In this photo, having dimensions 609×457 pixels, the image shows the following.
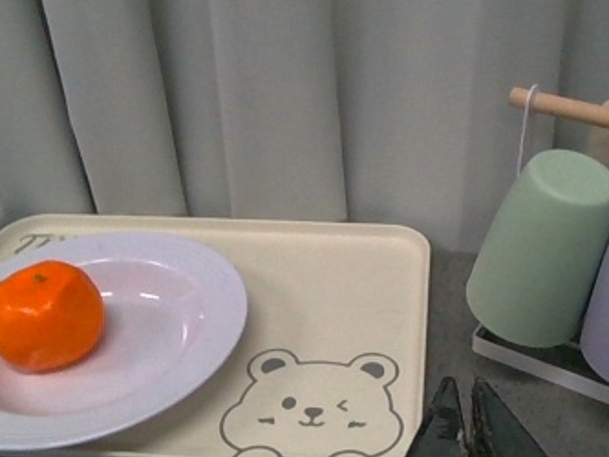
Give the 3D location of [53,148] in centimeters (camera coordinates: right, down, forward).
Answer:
(-21.5, -6.9, 65.8)

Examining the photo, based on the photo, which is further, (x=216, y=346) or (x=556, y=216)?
(x=216, y=346)

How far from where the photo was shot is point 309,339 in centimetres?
54.3

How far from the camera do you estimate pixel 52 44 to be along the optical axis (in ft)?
2.020

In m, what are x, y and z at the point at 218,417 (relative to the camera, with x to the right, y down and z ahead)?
(-0.055, 0.123, 0.482)

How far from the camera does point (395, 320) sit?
555mm

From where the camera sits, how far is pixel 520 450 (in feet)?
0.264

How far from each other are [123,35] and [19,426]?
29.7 centimetres

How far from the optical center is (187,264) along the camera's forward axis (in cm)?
58.2

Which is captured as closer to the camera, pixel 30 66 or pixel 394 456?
pixel 394 456

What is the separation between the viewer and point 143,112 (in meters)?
0.620

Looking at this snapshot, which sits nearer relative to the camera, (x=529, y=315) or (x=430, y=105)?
(x=529, y=315)

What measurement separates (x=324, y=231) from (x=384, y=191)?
0.223 feet

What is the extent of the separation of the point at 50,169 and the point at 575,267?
470 mm

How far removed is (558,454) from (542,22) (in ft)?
1.021

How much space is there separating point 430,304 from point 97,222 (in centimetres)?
31.6

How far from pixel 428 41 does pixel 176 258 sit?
25.9cm

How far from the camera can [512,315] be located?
1.433 ft

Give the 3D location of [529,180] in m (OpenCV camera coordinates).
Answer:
(0.130, -0.028, 0.410)

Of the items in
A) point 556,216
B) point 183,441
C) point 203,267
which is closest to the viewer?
point 556,216

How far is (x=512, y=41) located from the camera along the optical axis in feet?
1.748

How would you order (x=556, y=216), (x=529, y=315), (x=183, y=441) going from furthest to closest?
(x=183, y=441), (x=529, y=315), (x=556, y=216)

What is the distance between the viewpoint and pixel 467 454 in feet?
0.268
